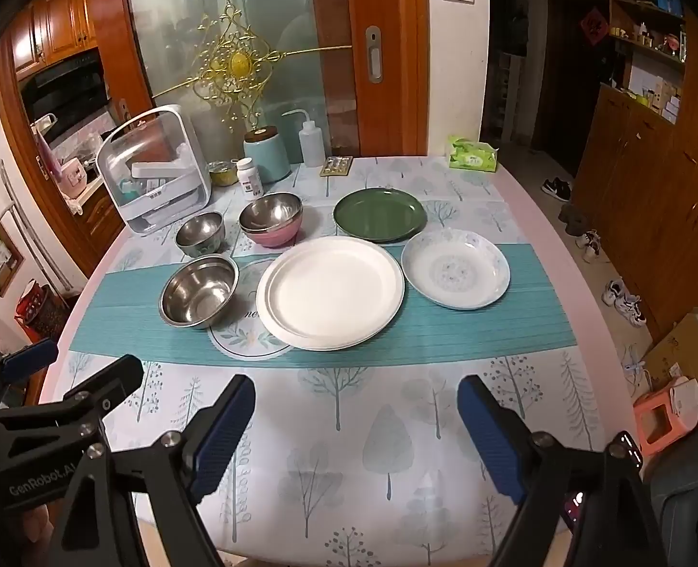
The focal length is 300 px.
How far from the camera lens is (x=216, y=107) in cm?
68.6

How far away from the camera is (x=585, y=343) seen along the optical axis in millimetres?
344

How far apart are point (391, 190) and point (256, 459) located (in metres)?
0.551

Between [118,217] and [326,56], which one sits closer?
[326,56]

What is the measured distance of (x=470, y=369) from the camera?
1.145ft

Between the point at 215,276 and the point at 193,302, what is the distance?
6.1cm

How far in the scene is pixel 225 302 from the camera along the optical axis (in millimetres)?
403

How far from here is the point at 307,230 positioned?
56.6cm

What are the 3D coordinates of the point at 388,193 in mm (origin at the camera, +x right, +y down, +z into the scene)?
(82, -191, 600)

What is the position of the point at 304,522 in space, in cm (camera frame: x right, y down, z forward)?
(-5.1, 26.0, 24.2)

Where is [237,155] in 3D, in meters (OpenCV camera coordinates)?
(-0.347, -0.401, 0.808)

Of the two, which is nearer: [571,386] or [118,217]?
[571,386]

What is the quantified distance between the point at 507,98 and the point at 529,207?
2.774 meters

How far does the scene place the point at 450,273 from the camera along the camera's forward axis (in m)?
0.452

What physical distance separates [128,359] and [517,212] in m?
0.684

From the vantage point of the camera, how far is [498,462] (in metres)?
0.076

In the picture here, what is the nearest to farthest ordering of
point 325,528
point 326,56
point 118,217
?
1. point 325,528
2. point 326,56
3. point 118,217

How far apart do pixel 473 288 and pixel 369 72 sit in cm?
59.1

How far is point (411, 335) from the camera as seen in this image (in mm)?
393

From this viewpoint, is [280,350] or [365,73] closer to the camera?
[280,350]

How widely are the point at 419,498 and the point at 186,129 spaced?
789 mm

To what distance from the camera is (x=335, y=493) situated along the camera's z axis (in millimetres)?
264

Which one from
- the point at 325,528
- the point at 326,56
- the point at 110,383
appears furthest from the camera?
the point at 326,56
